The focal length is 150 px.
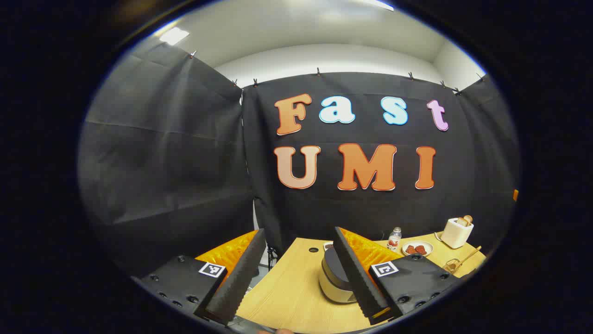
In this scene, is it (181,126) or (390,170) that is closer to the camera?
(181,126)

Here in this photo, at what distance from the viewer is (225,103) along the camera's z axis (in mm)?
825

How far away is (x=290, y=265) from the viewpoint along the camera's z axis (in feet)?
1.849

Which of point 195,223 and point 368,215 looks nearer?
point 195,223

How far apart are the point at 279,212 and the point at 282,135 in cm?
61.9

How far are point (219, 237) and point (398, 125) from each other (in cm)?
128.8

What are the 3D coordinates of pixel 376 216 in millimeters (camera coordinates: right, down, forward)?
(479, 330, 763)

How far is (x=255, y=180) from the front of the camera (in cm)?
102.4

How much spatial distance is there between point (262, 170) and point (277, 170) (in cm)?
12.0

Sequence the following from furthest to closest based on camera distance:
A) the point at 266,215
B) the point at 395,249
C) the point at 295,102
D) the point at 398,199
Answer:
the point at 266,215 > the point at 295,102 > the point at 398,199 > the point at 395,249

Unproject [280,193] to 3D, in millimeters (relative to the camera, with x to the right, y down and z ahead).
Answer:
(-118, 194, 998)

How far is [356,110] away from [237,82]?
3.395 feet

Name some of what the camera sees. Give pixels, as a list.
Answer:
- chopstick holder (451, 265)
- wooden table (287, 287)
- rice cooker (334, 278)

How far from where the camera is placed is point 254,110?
1010 millimetres

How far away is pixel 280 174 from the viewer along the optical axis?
3.155 feet

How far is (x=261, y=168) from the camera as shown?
1.018 m

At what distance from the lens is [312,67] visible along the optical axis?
0.901 metres

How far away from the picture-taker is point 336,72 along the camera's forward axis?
32.73 inches
